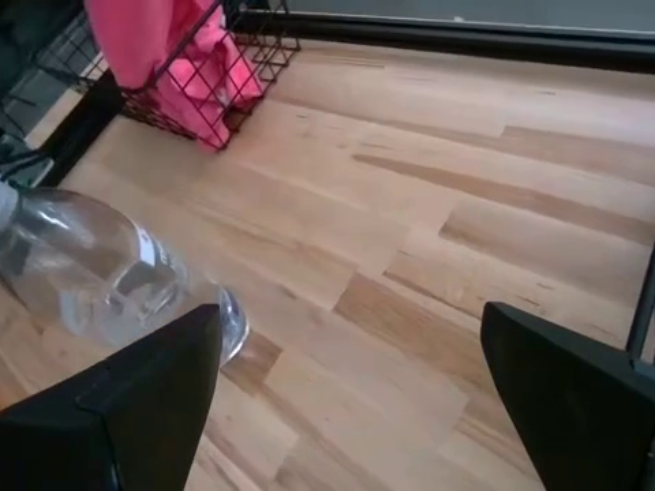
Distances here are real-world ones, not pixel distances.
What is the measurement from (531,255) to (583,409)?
10.31 inches

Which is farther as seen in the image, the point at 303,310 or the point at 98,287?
the point at 303,310

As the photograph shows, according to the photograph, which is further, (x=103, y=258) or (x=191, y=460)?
(x=103, y=258)

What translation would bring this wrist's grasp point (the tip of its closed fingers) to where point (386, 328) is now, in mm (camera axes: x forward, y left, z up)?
(218, -36, -42)

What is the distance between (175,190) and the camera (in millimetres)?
498

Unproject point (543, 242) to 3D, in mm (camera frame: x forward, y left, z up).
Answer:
(316, -152, 2)

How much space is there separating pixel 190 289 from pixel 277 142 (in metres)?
0.219

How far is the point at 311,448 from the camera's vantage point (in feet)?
1.004

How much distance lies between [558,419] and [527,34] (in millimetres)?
408

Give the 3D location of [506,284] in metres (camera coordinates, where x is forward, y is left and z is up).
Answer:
(0.311, -0.124, -0.027)

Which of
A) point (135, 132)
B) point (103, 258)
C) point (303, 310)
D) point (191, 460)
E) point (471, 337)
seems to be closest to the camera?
point (191, 460)

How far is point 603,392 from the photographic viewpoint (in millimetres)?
69

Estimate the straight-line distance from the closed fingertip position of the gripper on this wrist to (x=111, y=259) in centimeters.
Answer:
19.6

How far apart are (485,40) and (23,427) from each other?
0.459m

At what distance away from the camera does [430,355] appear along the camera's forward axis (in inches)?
12.09

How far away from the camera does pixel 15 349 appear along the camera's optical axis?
18.55 inches

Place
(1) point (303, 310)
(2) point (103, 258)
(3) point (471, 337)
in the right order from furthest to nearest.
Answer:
(1) point (303, 310), (3) point (471, 337), (2) point (103, 258)

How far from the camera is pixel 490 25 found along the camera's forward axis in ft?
1.380

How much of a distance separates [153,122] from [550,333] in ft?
1.910

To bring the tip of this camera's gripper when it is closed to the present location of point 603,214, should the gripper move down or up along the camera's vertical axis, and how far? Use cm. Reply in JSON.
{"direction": "up", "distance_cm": 4.0}

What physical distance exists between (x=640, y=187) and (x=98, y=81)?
69.7 centimetres

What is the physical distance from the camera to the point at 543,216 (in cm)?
32.4

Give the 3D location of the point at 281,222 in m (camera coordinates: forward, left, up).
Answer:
(0.414, 0.043, 0.021)

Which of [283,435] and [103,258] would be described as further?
[283,435]

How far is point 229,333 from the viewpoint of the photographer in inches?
13.81

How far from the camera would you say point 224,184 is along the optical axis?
469mm

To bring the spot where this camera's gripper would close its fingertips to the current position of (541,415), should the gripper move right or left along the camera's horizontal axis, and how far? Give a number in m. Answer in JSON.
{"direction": "right", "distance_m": 0.033}
